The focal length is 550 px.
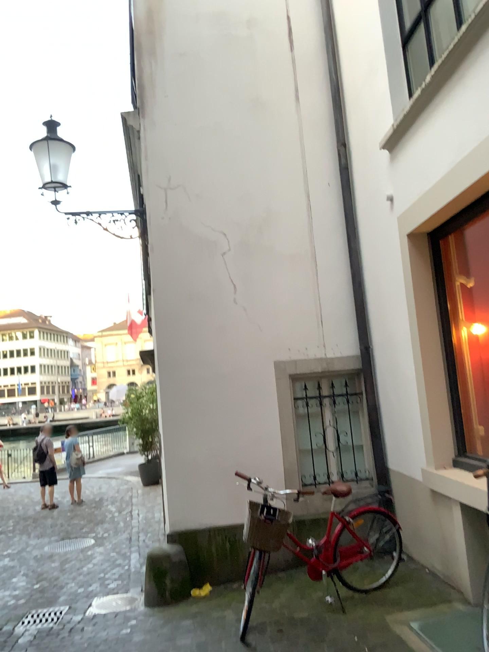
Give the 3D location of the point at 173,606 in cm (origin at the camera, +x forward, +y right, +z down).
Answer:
(449, -58, 236)

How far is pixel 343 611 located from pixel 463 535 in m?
1.03

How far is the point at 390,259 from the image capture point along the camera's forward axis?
4.84m

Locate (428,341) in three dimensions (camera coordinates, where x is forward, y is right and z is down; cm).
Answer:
(448, 152, 18)

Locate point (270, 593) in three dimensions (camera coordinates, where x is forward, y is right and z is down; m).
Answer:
(4.42, 0.22, 2.22)

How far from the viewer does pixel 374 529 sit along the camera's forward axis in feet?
14.6

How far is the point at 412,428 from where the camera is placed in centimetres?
468

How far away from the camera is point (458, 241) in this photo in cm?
448

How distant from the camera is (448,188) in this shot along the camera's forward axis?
12.2ft

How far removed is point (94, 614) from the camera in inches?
177

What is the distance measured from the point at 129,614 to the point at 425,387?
3.04 metres

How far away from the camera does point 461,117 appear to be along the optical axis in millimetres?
3438

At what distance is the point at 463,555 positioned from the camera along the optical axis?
3.87m

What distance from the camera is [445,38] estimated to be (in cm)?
413
